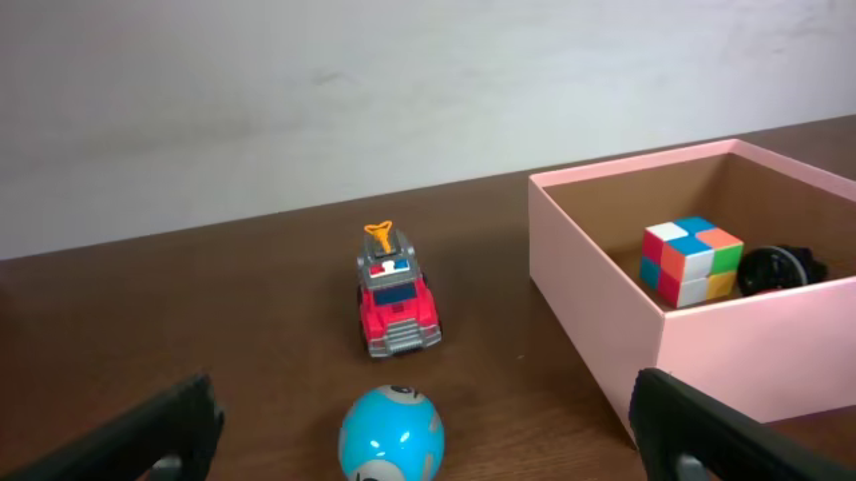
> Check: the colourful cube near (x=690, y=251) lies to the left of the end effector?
nope
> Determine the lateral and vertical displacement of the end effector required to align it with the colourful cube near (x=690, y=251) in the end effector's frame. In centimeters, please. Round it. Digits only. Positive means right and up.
[20, -8]
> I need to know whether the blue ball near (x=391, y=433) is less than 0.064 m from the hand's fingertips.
nope
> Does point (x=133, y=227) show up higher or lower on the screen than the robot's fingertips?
higher
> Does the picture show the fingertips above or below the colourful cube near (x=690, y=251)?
below
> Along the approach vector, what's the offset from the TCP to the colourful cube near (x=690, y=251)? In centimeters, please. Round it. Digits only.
22
